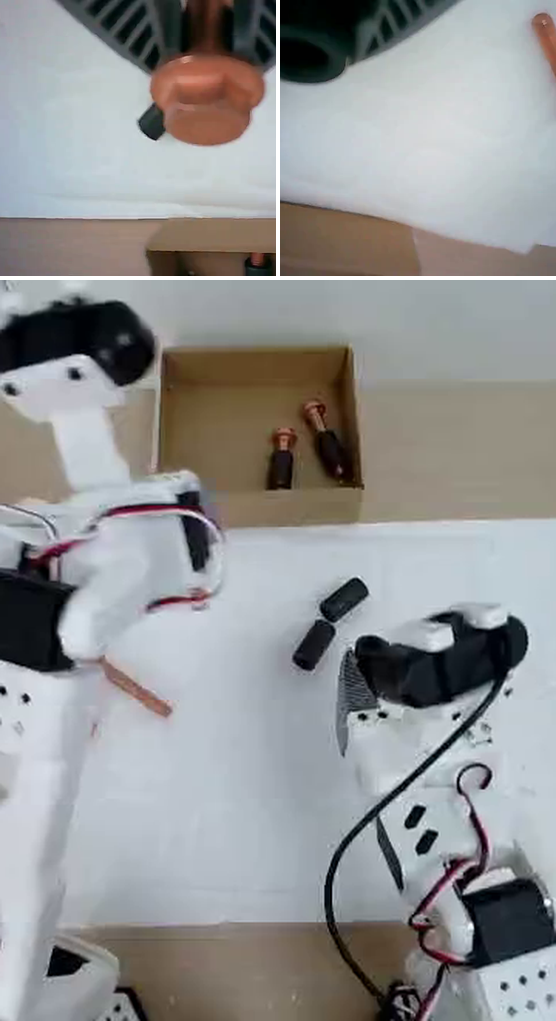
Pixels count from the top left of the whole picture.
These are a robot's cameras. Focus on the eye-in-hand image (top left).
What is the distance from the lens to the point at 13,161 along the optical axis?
27.5cm

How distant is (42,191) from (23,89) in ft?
0.374

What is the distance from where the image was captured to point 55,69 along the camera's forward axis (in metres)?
0.294

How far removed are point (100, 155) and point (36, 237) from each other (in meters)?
0.109

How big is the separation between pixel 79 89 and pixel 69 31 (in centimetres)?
6.4

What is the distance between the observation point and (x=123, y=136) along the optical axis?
30.6 cm

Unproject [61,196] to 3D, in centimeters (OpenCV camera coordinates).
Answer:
(-8.3, 6.4, 28.6)

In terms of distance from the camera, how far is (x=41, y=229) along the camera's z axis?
27.2cm

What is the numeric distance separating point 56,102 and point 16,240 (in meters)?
0.150

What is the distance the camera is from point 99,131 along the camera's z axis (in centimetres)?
30.6

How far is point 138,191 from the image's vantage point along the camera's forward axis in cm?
30.8

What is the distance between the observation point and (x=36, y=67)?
29.0cm

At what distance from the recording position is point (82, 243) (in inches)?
11.12

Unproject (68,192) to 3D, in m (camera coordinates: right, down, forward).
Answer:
(-0.077, 0.060, 0.289)
